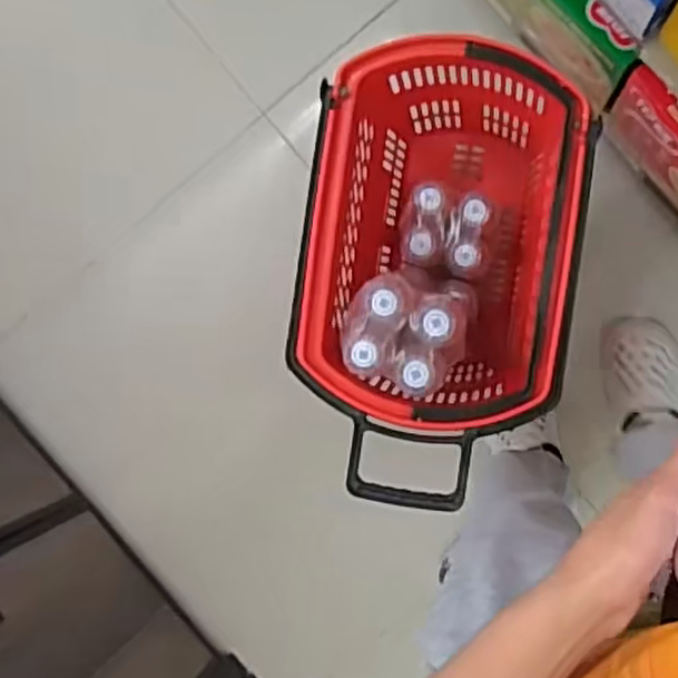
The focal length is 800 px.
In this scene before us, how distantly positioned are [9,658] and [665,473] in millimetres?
975

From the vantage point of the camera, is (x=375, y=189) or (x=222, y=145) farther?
(x=222, y=145)

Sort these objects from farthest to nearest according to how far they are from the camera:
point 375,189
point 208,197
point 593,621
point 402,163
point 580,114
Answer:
point 208,197 → point 402,163 → point 375,189 → point 580,114 → point 593,621

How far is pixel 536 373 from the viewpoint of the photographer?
3.235 ft

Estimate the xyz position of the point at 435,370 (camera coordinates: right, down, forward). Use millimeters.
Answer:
(121, 37, 972)

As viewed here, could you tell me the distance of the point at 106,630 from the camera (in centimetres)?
126.8

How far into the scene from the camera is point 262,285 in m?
2.187

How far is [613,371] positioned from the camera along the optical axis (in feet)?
4.211

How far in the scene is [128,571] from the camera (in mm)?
1399

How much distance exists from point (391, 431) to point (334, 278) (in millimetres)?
213

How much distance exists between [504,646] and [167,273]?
1.879 m

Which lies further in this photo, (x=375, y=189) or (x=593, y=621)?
(x=375, y=189)

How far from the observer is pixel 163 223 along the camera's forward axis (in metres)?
2.208

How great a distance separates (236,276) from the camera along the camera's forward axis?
7.187 feet

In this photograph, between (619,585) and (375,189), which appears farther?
(375,189)

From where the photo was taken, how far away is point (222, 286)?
2189 mm

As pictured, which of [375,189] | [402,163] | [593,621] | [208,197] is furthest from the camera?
[208,197]

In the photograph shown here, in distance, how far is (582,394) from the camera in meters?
1.309

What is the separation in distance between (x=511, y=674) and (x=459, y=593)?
222mm

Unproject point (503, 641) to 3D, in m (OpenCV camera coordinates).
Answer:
(0.084, 0.152, 0.401)

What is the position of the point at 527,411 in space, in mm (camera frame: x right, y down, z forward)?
(239, 91, 987)

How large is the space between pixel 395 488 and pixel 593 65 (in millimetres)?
619

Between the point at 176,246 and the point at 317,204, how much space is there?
122.4 centimetres
